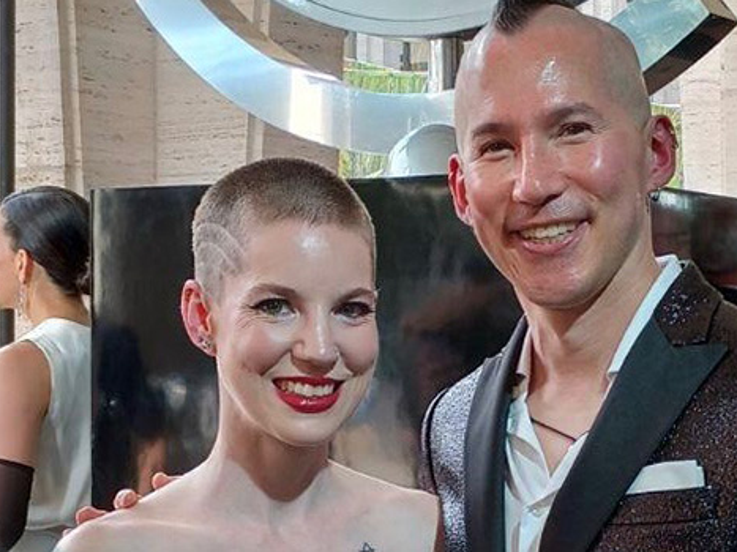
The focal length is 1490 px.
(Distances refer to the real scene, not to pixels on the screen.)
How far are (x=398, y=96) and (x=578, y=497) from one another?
5.18 feet

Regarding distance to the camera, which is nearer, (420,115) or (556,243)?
(556,243)

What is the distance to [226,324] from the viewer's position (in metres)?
1.36

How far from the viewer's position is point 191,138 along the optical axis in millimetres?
5169

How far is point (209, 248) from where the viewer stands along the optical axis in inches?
55.0

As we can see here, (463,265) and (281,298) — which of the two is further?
(463,265)

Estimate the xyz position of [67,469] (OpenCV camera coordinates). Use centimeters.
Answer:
(-58, 37, 287)

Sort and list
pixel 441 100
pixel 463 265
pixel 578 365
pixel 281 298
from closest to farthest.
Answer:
pixel 281 298
pixel 578 365
pixel 463 265
pixel 441 100

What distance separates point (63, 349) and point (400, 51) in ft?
29.3

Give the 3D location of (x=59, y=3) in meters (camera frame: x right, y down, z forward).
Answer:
(-0.97, -0.86, 4.73)

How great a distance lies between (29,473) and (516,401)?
1354 mm

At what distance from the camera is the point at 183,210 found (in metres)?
2.54

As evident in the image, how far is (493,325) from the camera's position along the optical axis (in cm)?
239

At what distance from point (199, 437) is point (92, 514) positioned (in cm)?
106

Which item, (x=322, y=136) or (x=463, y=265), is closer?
(x=463, y=265)

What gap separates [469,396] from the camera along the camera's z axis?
1.78 m

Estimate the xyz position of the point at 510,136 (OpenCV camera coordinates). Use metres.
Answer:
(0.15, -0.14, 1.53)

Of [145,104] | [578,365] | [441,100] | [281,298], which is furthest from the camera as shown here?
[145,104]

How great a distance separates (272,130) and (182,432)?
2.78 meters

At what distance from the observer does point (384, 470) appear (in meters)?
2.47

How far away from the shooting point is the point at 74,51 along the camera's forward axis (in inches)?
188

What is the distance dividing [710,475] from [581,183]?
316mm

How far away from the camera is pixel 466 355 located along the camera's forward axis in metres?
2.39
